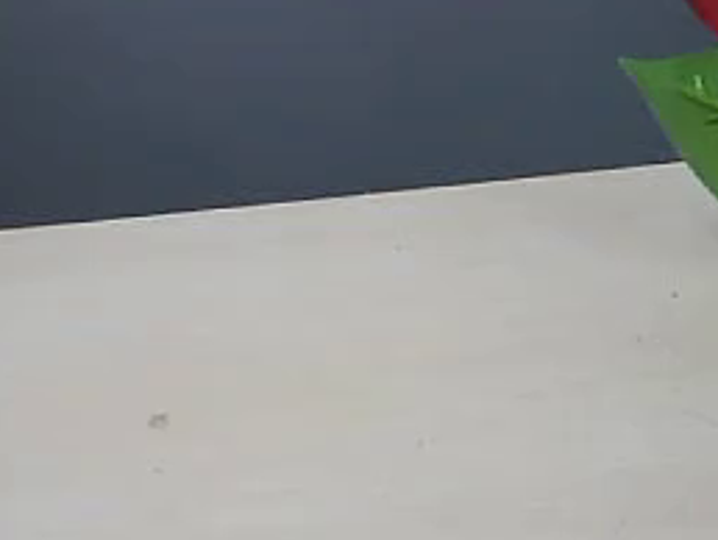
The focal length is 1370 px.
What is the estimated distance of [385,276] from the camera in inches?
24.25

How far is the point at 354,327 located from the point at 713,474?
169mm

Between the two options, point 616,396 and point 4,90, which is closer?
point 616,396

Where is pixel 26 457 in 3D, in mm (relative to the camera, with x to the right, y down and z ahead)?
(-124, 70, 506)

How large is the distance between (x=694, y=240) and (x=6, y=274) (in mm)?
318

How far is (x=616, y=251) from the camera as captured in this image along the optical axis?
0.625 metres

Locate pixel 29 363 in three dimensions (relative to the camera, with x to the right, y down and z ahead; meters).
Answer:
(-0.138, 0.039, 0.568)

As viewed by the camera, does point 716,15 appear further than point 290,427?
Yes

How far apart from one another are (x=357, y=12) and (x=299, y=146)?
0.374 ft

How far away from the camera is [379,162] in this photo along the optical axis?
110.0 cm

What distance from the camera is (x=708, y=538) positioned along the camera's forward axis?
0.440 meters

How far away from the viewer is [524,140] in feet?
3.621

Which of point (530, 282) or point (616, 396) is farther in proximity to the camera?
point (530, 282)

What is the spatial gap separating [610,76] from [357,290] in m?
0.555

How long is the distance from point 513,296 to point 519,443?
11.3 centimetres

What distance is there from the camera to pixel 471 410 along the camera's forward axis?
0.515 m

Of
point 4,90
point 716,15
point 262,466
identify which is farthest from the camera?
point 4,90

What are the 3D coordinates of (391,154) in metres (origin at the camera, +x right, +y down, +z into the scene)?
(0.025, -0.092, 1.097)

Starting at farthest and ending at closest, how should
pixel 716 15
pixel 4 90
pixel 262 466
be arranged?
1. pixel 4 90
2. pixel 716 15
3. pixel 262 466

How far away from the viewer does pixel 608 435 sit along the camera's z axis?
496 millimetres

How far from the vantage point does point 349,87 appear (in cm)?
107.1

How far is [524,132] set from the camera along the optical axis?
1.101m

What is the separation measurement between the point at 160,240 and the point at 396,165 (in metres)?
0.464
